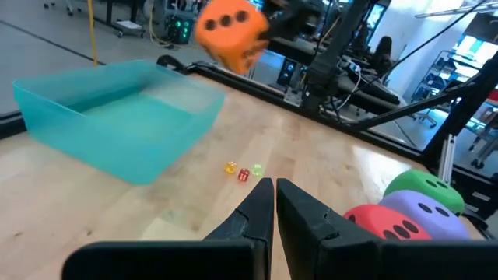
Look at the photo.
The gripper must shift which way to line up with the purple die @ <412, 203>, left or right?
Right

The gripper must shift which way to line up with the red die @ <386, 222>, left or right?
Right

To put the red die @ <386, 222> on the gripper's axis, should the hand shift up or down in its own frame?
Down

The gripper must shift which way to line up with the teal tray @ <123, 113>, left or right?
Left

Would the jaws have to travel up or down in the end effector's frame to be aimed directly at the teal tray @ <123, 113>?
Down

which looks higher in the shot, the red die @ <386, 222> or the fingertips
The fingertips

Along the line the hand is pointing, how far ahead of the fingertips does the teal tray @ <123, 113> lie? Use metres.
Around 0.306 m

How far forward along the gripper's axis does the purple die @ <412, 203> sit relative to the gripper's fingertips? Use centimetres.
Around 16.2 cm

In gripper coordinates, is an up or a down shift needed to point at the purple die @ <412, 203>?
Down

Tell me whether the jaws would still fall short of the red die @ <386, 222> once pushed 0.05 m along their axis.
Yes

